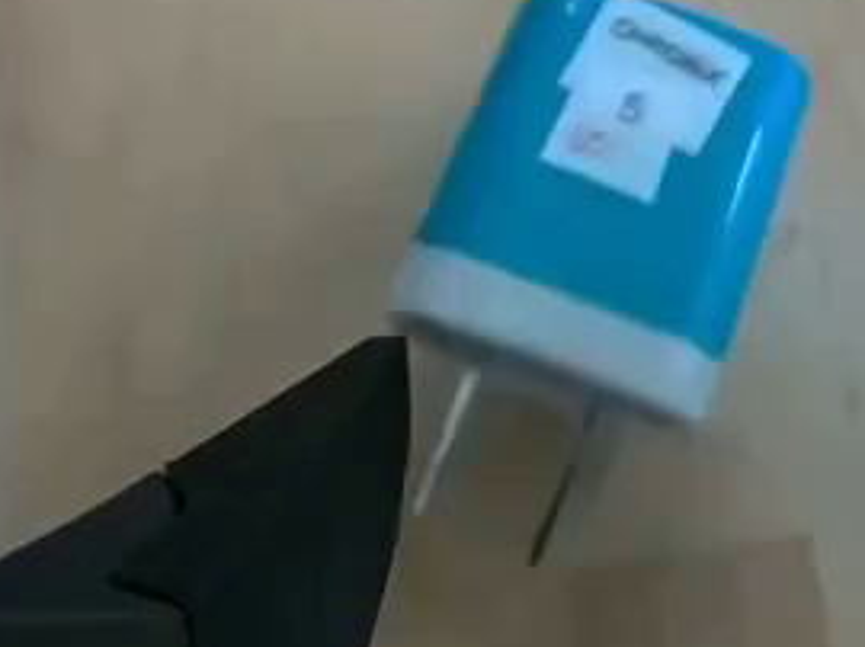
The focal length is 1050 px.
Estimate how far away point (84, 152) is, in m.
0.13
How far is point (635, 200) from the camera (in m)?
0.10
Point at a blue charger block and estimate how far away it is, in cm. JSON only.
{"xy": [587, 251], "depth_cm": 9.9}
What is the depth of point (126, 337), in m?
0.12
